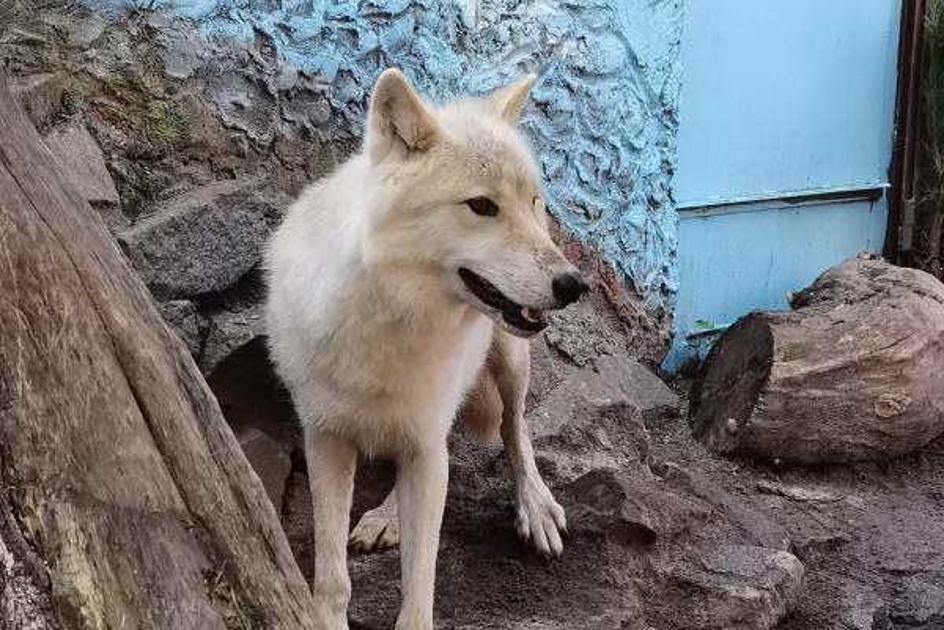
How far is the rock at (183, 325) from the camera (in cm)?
401.6
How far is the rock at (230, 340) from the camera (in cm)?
411.3
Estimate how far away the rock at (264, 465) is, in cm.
405.5
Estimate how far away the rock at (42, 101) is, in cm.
412.5
